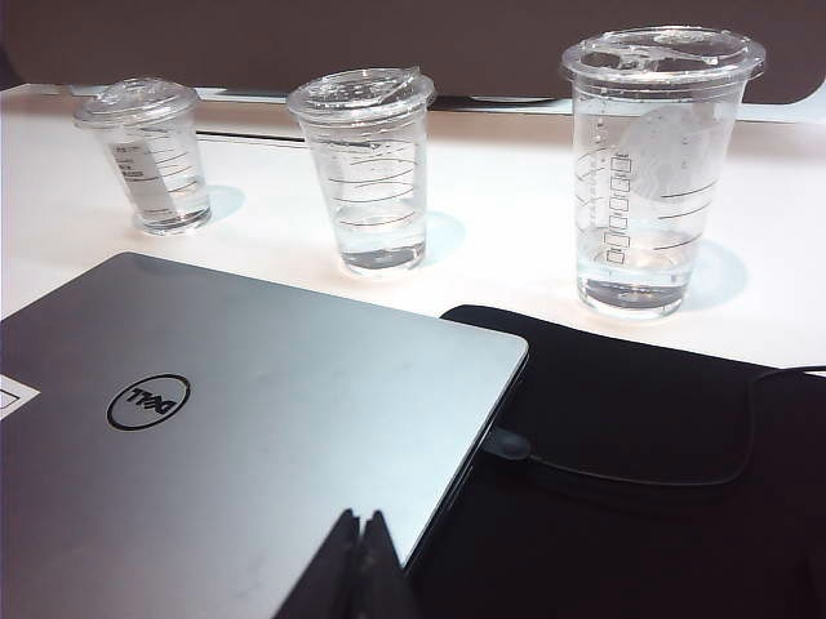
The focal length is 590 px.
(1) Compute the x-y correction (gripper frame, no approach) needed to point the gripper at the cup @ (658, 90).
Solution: 11.3 centimeters right; 2.5 centimeters up
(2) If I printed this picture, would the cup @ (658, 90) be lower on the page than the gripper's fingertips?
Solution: no
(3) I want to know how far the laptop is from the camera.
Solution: 28.4 centimeters
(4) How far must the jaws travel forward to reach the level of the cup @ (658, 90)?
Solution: 22.2 centimeters
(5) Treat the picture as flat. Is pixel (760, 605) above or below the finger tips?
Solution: below
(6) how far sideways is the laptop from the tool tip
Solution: 10.1 centimeters left
